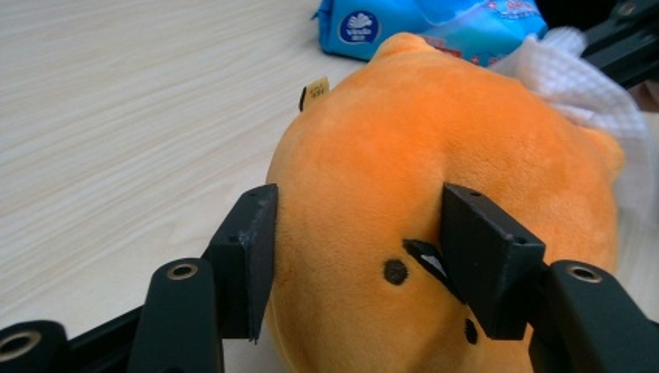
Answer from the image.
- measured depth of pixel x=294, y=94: 27.2 cm.
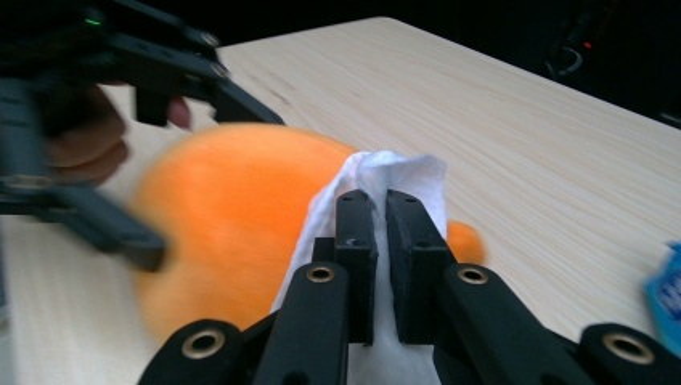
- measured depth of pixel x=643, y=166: 33.6 cm.
